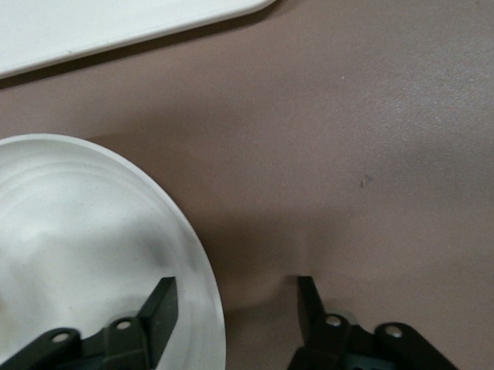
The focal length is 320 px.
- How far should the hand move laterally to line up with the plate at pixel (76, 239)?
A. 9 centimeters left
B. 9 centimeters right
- A
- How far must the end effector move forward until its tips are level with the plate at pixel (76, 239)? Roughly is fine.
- 1 centimeter.
